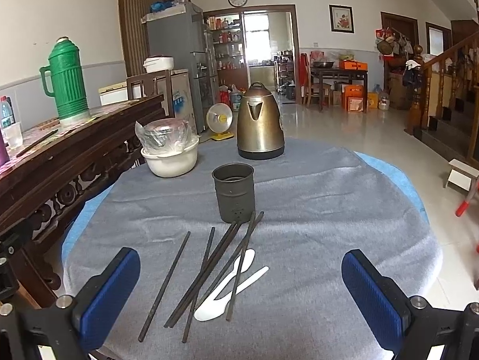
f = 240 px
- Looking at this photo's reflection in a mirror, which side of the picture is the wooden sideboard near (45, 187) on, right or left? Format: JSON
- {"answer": "right"}
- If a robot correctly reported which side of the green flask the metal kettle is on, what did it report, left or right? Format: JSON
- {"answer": "right"}
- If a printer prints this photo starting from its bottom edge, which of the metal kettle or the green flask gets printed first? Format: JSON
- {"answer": "the metal kettle"}
